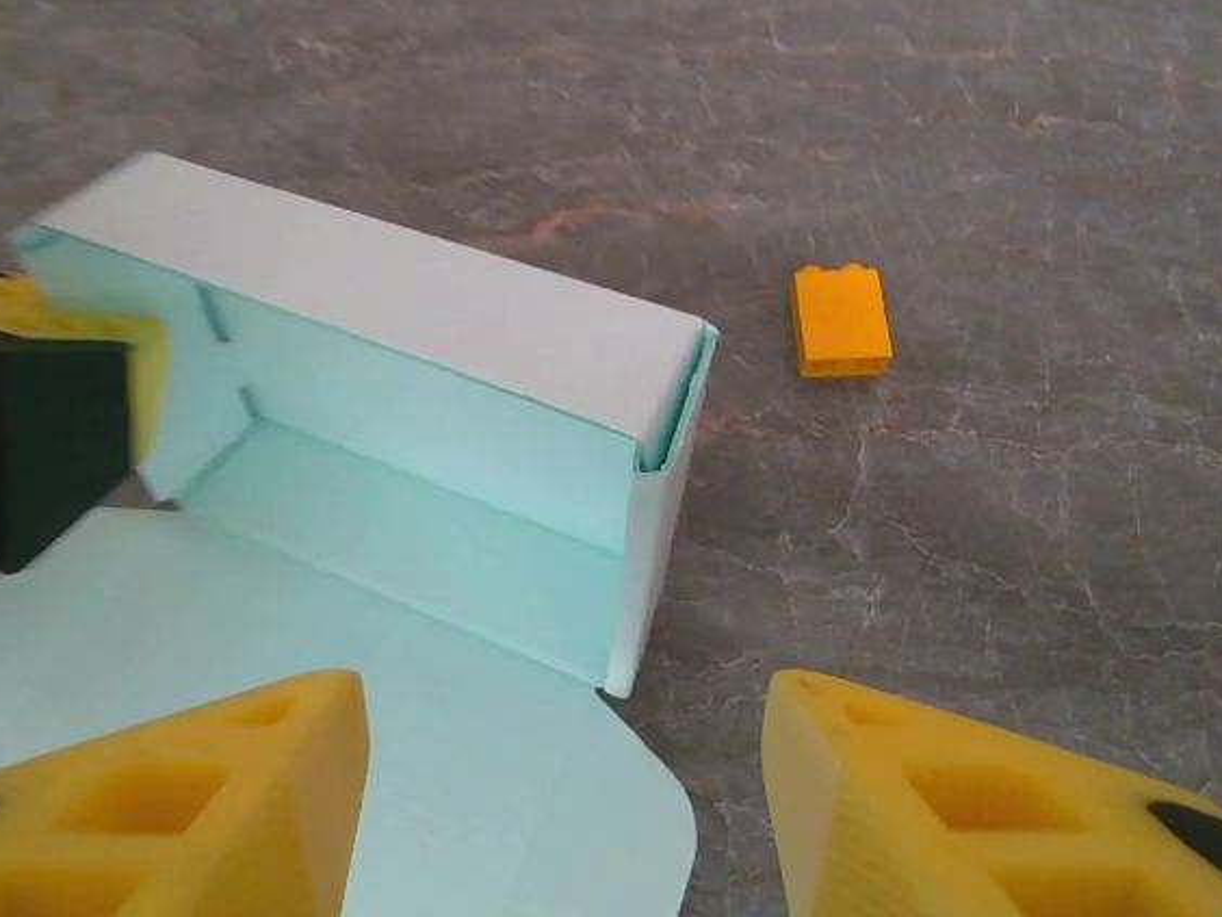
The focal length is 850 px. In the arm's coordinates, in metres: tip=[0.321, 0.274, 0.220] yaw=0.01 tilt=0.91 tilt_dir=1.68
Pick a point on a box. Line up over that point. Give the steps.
Box: pixel (404, 419)
Where the gripper would land: (633, 758)
Gap right in the image ~ -0.063 m
Gap up in the image ~ 0.093 m
Image right, in the arm's axes = (cos(yaw), sin(yaw)) = (cos(0.01), sin(0.01)) = (1.000, 0.010)
Image up, in the arm's axes = (-sin(yaw), cos(yaw)) = (-0.010, 1.000)
Move = gap right * image right + gap up * image up = -0.063 * (1.000, 0.010) + 0.093 * (-0.010, 1.000) = (-0.064, 0.092) m
New position = tip + move = (0.321, 0.274) + (-0.064, 0.092) = (0.257, 0.366) m
Length of the move = sqrt((-0.064)**2 + 0.092**2) = 0.112 m
Lined up to begin with (within 0.02 m)? 0.112 >= 0.02, so no
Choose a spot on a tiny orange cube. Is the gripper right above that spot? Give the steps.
Tiny orange cube: pixel (843, 319)
Where the gripper would land: (633, 758)
Gap right in the image ~ 0.083 m
Gap up in the image ~ 0.153 m
Image right, in the arm's axes = (cos(yaw), sin(yaw)) = (cos(0.01), sin(0.01)) = (1.000, 0.010)
Image up, in the arm's axes = (-sin(yaw), cos(yaw)) = (-0.010, 1.000)
Move = gap right * image right + gap up * image up = 0.083 * (1.000, 0.010) + 0.153 * (-0.010, 1.000) = (0.081, 0.154) m
New position = tip + move = (0.321, 0.274) + (0.081, 0.154) = (0.402, 0.428) m
Length of the move = sqrt(0.081**2 + 0.154**2) = 0.174 m
Lined up (within 0.02 m)? 0.174 >= 0.02, so no
